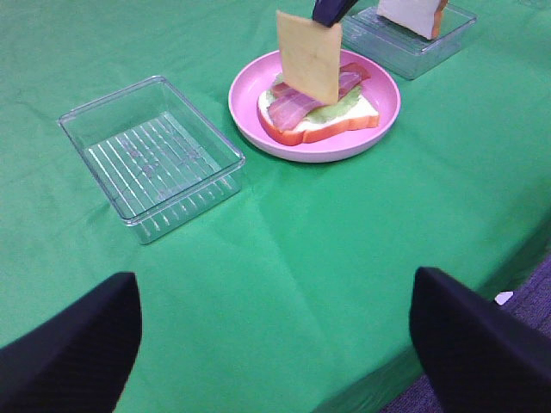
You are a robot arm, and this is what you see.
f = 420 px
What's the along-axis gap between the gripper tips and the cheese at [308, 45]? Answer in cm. Approx. 38.4 centimetres.
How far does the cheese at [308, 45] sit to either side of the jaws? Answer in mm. I'd say 43 millimetres to the right.
